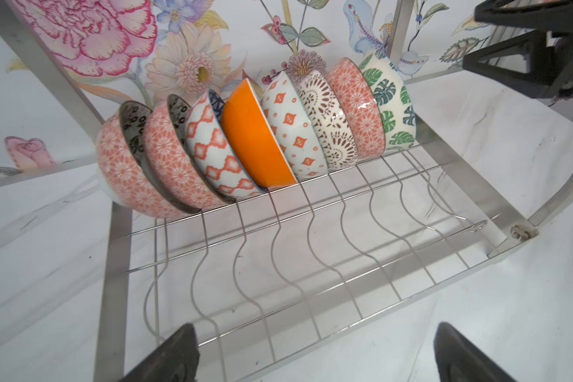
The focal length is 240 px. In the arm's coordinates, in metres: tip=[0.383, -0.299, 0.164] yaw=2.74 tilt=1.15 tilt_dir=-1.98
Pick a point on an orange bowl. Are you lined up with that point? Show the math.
Orange bowl: at (254, 139)
Spot straight below the gripper: (314, 377)
Error right in the image ~ -0.056 m
Error up in the image ~ 0.159 m
Image right, in the arm's axes = (cos(yaw), sin(yaw)) = (cos(2.74), sin(2.74)) = (-0.920, 0.391)
Image up, in the arm's axes = (-sin(yaw), cos(yaw)) = (-0.391, -0.920)
Move = error right * image right + error up * image up = -0.056 * (-0.920, 0.391) + 0.159 * (-0.391, -0.920) = (-0.011, -0.168) m
Goal = tip + move = (0.383, -0.299) + (-0.011, -0.168) = (0.372, -0.467) m
Length of the move = sqrt((-0.011)**2 + (-0.168)**2) = 0.168 m
Lined up (within 0.02 m)? 0.168 >= 0.02, so no
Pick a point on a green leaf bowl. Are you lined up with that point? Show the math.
Green leaf bowl: at (389, 102)
Spot straight below the gripper: (314, 377)
Error right in the image ~ 0.076 m
Error up in the image ~ 0.212 m
Image right, in the arm's axes = (cos(yaw), sin(yaw)) = (cos(2.74), sin(2.74)) = (-0.920, 0.391)
Image up, in the arm's axes = (-sin(yaw), cos(yaw)) = (-0.391, -0.920)
Move = error right * image right + error up * image up = 0.076 * (-0.920, 0.391) + 0.212 * (-0.391, -0.920) = (-0.153, -0.165) m
Goal = tip + move = (0.383, -0.299) + (-0.153, -0.165) = (0.230, -0.464) m
Length of the move = sqrt((-0.153)**2 + (-0.165)**2) = 0.225 m
Lined up (within 0.02 m)? 0.225 >= 0.02, so no
